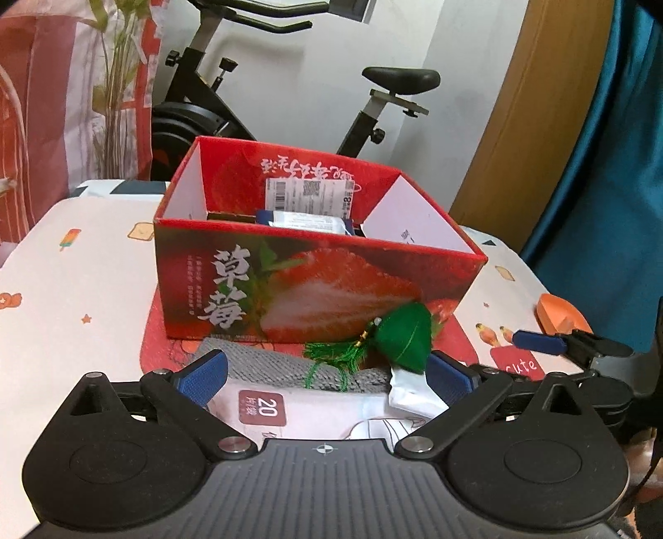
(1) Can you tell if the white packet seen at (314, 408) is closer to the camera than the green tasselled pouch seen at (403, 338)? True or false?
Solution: true
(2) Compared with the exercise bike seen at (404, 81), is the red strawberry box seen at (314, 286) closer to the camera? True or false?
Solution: true
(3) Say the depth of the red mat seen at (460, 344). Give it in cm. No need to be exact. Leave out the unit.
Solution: 37
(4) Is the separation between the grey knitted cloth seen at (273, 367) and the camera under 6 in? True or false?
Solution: false
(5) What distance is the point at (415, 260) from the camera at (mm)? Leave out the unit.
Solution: 263
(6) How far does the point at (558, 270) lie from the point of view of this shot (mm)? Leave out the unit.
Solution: 570
